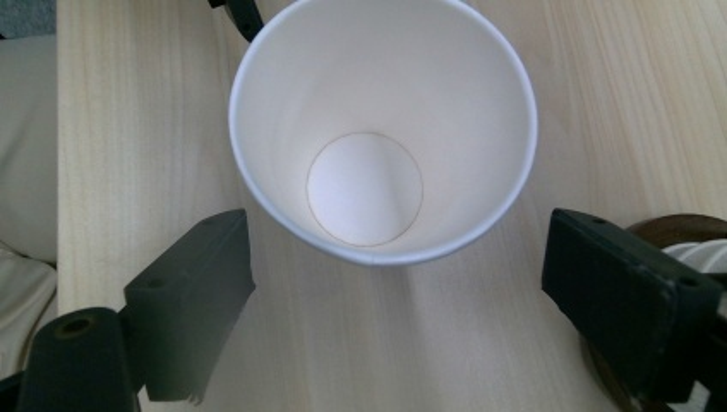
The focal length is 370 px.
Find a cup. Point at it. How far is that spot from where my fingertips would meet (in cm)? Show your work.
Where the fingertips would meet: at (392, 227), depth ≈ 11.2 cm
Cup: at (378, 129), depth ≈ 18.0 cm
Ahead = object depth - fingertip depth = 18.0 - 11.2 = 6.8 cm
Right of the fingertips ≈ -0.2 cm
Down from the fingertips ≈ -4.3 cm
Straight-line distance = √(ahead² + right² + down²) = √(6.8² + (-0.2)² + (-4.3)²) = 8.0 cm
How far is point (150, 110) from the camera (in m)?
0.187
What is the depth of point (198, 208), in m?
0.179
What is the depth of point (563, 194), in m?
0.190
